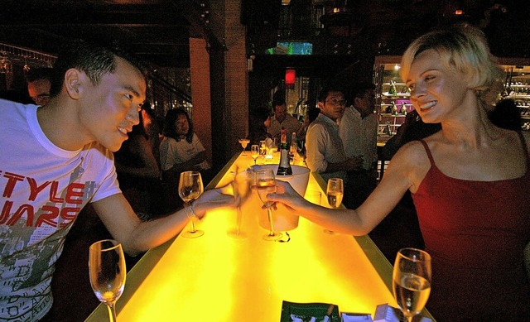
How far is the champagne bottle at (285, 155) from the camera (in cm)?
157.4
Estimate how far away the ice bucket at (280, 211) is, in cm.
134.9
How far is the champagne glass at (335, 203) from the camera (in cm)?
163.0
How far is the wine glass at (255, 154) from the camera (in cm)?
365.9
